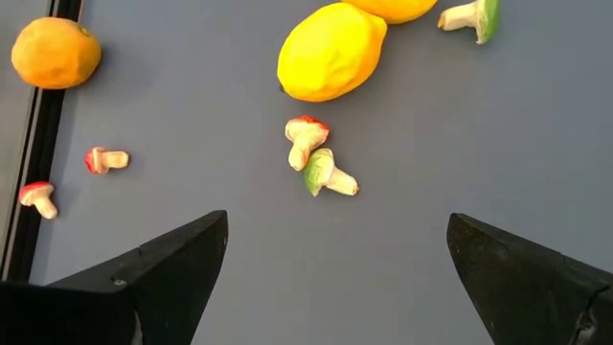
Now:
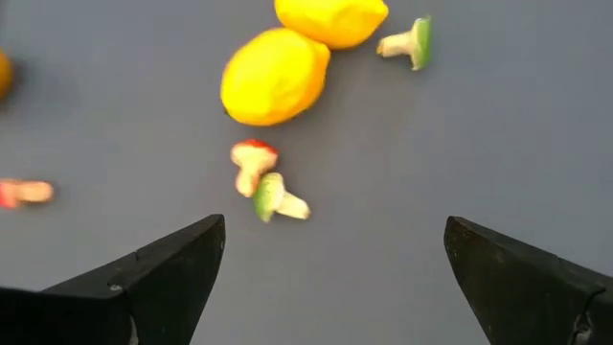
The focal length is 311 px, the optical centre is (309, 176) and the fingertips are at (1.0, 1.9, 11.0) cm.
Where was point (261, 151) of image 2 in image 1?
[313, 127]
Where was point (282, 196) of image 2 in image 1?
[332, 171]
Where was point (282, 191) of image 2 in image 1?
[331, 166]
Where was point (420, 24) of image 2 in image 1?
out of view
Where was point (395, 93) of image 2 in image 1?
[456, 68]
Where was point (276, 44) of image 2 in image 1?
[332, 19]
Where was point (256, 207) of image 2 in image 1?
[305, 181]
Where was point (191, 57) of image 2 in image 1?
[251, 37]
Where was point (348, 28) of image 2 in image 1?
[407, 0]
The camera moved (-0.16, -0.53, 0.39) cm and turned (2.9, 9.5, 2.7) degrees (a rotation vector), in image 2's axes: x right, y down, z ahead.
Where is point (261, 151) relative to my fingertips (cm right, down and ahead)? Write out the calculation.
Same point in image 1: (313, 127)
Lens distortion: small
With the camera's turn undone = (313, 127) rotated by (-2.9, -9.5, -2.7) degrees = (259, 144)
Shift in y = 144 - 151 = -7 px, too small to triangulate
Depth ≈ 19.9 cm
Right of the camera = (x - centre x) × depth / focal length = (261 - 309) × 19.9 / 311 = -3.1 cm
Down from the camera = (y - centre y) × depth / focal length = (151 - 176) × 19.9 / 311 = -1.6 cm
Offset = (right, down, depth) - fingertips = (-3.1, -1.6, 19.9) - (1.0, 1.9, 11.0) = (-4.1, -3.5, 8.9) cm
Between the fingers? no
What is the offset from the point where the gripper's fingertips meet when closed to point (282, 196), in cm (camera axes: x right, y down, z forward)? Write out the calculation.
Same point in image 1: (332, 171)
Lens distortion: small
With the camera's turn undone = (332, 171) rotated by (-2.9, -9.5, -2.7) degrees = (280, 187)
Shift in y = 187 - 196 = -9 px, too small to triangulate
Depth ≈ 19.6 cm
Right of the camera = (x - centre x) × depth / focal length = (282 - 309) × 19.6 / 311 = -1.7 cm
Down from the camera = (y - centre y) × depth / focal length = (196 - 176) × 19.6 / 311 = 1.3 cm
Offset = (right, down, depth) - fingertips = (-1.7, 1.3, 19.6) - (1.0, 1.9, 11.0) = (-2.7, -0.6, 8.6) cm
Between the fingers? no
